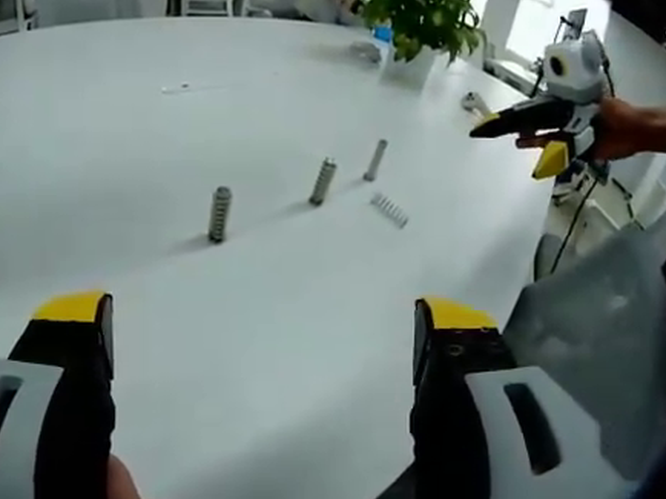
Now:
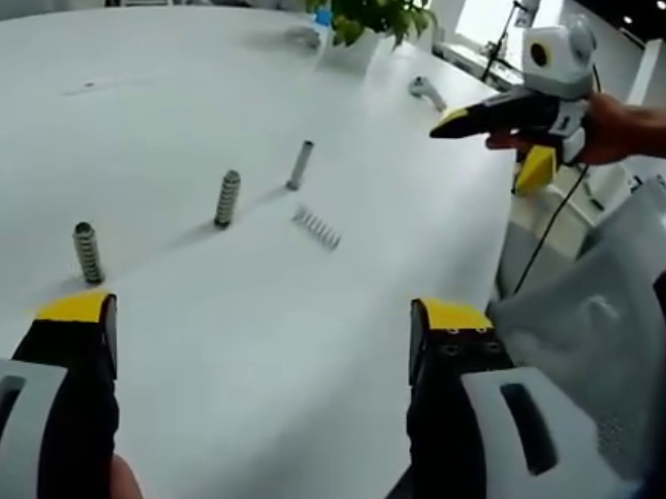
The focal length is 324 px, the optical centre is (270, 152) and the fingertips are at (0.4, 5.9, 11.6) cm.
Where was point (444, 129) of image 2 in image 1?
[481, 130]
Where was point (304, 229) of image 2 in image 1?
[379, 211]
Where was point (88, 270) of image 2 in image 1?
[214, 229]
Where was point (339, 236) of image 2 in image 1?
[407, 217]
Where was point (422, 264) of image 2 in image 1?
[476, 241]
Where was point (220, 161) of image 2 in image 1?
[307, 155]
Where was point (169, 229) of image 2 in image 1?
[268, 206]
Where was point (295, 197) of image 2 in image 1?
[370, 186]
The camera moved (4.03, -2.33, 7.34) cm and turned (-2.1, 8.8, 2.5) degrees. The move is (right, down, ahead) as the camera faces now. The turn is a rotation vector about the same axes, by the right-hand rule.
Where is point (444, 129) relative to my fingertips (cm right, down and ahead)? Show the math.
Same point in image 1: (481, 130)
Lens distortion: too large to triangulate
Depth ≈ 30.0 cm
Right of the camera ≈ 18.0 cm
Down from the camera ≈ -2.3 cm
From the fingertips = (right, down, depth) − fingertips = (18.0, -2.3, 30.0) − (0.4, 5.9, 11.6) = (17.6, -8.2, 18.4) cm
Is that point where the fingertips would close? no
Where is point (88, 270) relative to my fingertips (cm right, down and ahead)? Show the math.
Same point in image 1: (214, 229)
Lens distortion: too large to triangulate
Depth ≈ 19.1 cm
Right of the camera ≈ -12.8 cm
Down from the camera ≈ 8.3 cm
From the fingertips = (right, down, depth) − fingertips = (-12.8, 8.3, 19.1) − (0.4, 5.9, 11.6) = (-13.2, 2.4, 7.5) cm
Is that point where the fingertips would close? no
